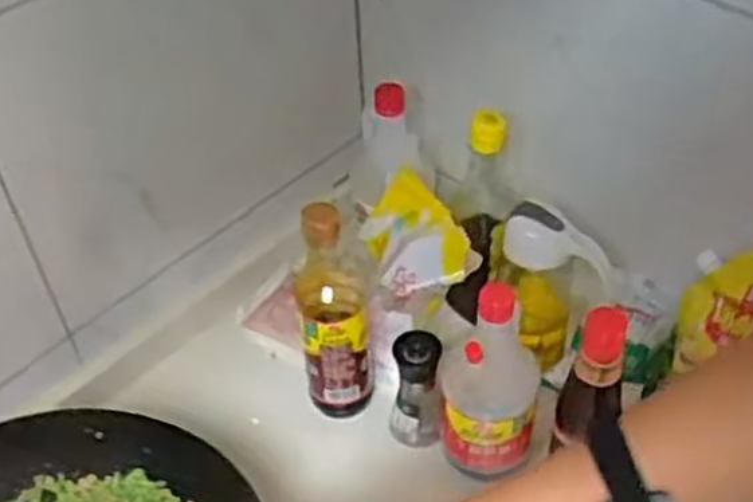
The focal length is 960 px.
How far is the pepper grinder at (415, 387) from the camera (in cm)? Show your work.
Edges: (418, 328), (414, 446)
Real size ≈ 11.1 cm
Size in the image = √((418 - 414)² + (446 - 328)²) = 118 px
Depth = focal length × real size / size in the image = 960 × 11.1 / 118 = 90.3 cm
